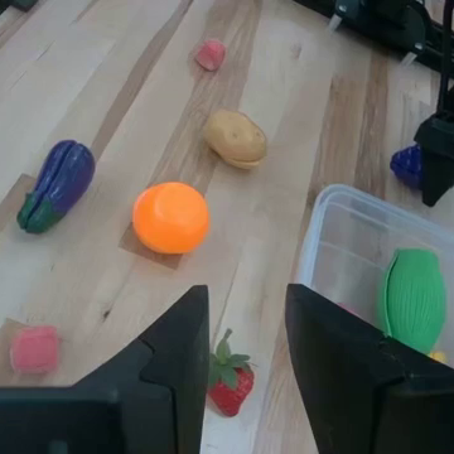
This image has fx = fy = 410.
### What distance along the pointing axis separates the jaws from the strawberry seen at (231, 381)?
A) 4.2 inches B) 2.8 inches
A

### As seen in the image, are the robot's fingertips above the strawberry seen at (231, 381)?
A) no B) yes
B

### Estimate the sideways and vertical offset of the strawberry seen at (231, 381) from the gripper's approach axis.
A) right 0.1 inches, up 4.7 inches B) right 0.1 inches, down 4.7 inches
B

